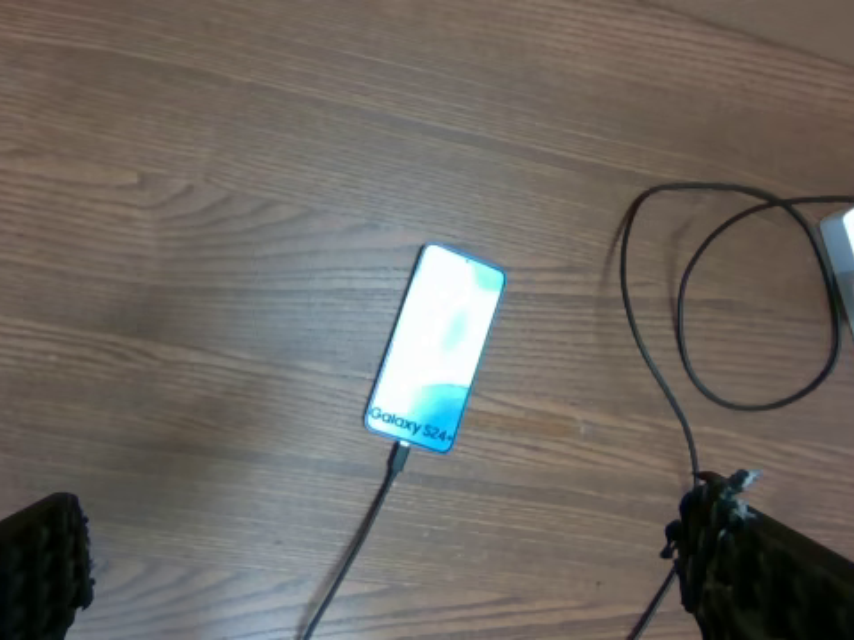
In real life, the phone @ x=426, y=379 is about 15.6 cm long.
